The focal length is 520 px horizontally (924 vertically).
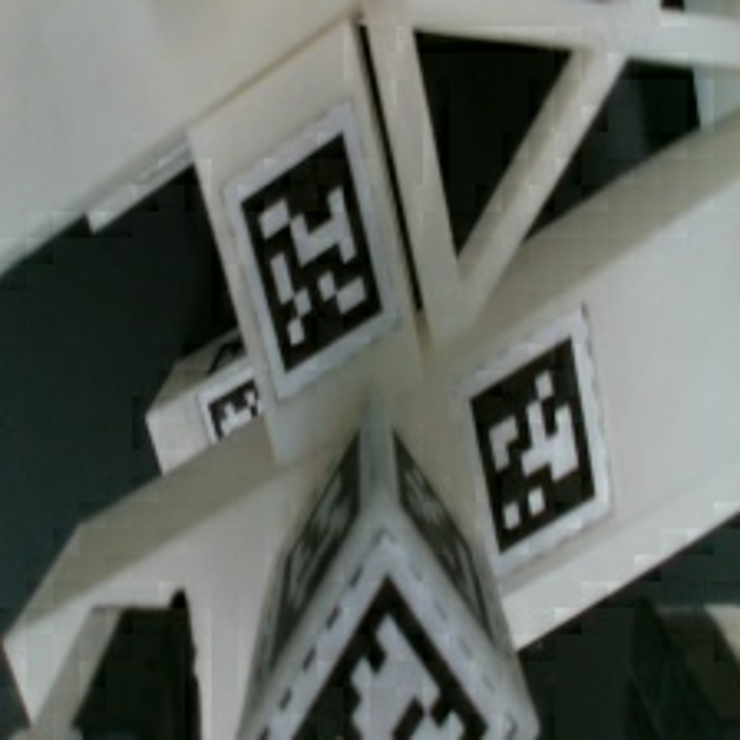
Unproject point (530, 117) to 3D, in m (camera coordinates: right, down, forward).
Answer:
(0.056, -0.050, 0.189)

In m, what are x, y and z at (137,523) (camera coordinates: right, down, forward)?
(-0.055, 0.021, 0.120)

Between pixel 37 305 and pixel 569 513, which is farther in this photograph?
pixel 37 305

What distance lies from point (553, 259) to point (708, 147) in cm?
3.4

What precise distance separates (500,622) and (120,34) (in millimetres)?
85

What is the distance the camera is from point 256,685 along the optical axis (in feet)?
0.26

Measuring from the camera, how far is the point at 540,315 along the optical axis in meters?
0.10

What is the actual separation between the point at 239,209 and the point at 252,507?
0.03m

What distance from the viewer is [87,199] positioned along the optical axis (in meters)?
0.10

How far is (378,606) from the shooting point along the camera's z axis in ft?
0.24

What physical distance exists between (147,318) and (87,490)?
0.05m

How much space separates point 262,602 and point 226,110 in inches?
2.00

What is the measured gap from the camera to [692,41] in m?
0.10

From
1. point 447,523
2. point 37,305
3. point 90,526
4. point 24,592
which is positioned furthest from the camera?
point 24,592

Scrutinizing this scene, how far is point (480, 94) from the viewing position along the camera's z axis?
0.19m

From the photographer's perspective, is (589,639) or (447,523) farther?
(589,639)

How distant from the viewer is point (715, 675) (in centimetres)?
7.0

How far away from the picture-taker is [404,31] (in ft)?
0.32

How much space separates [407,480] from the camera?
85 millimetres

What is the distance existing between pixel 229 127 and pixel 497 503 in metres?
0.07

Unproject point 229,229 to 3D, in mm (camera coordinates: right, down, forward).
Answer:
(-27, -14, 96)

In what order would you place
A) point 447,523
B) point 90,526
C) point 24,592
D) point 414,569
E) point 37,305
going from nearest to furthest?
point 414,569
point 447,523
point 90,526
point 37,305
point 24,592

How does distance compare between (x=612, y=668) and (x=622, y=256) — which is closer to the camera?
(x=622, y=256)
